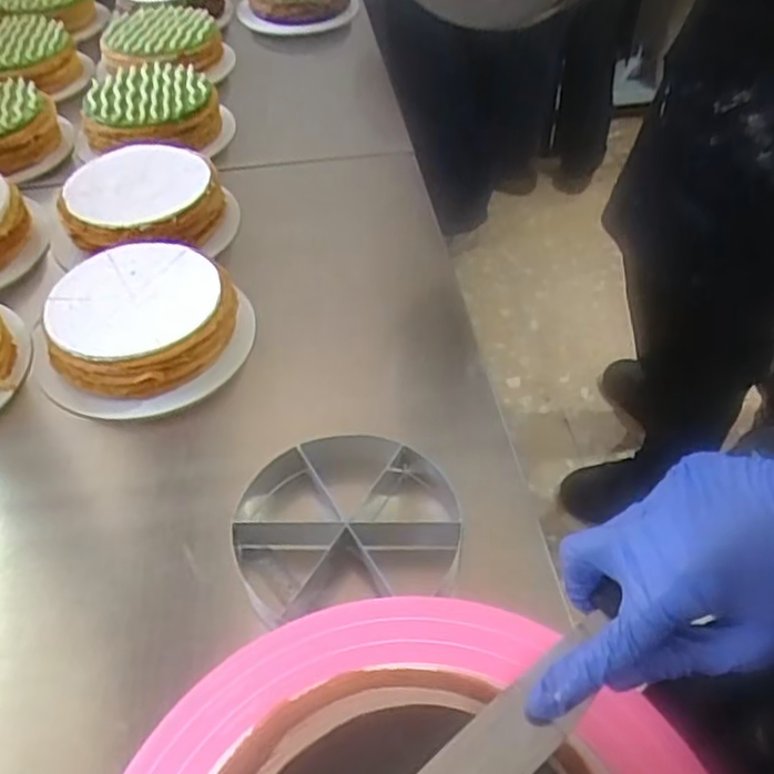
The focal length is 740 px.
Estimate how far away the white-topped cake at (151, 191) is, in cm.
85.6
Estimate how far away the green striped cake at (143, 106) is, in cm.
99.7
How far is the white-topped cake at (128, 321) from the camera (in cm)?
72.5
